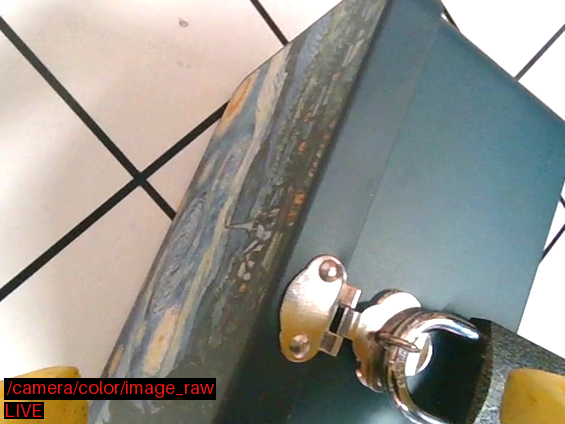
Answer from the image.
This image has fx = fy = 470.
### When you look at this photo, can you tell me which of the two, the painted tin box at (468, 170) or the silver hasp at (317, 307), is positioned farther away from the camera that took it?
The painted tin box

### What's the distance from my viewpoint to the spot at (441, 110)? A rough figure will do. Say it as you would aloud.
Twelve centimetres

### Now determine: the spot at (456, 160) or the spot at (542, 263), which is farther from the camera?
The spot at (542, 263)

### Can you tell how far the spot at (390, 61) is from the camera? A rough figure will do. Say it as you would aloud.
Eleven centimetres

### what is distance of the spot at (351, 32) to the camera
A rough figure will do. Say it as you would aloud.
Twelve centimetres

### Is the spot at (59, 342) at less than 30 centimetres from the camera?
Yep

